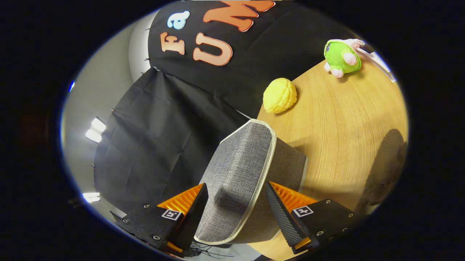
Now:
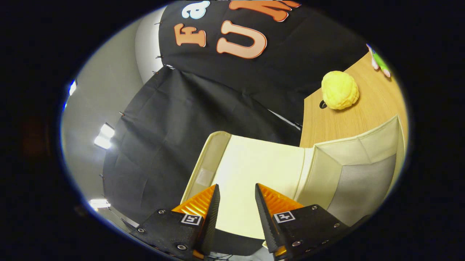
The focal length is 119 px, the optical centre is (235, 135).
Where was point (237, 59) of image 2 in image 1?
[210, 66]
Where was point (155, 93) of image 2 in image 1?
[142, 92]
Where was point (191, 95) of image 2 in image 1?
[171, 95]
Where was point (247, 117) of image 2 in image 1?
[215, 116]
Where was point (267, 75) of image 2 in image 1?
[233, 80]
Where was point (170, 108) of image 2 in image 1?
[153, 106]
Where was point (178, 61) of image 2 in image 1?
[163, 64]
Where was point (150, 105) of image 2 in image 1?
[137, 103]
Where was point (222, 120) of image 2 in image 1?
[195, 118]
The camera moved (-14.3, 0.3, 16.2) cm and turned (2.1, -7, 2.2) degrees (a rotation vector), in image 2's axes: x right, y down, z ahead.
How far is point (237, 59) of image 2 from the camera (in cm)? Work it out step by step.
Match in image 1: (210, 66)
Lens distortion: too large to triangulate
Estimated depth ≈ 64.3 cm
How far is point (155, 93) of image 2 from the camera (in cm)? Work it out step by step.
Match in image 1: (142, 92)
Lens distortion: too large to triangulate
Estimated depth ≈ 89.4 cm
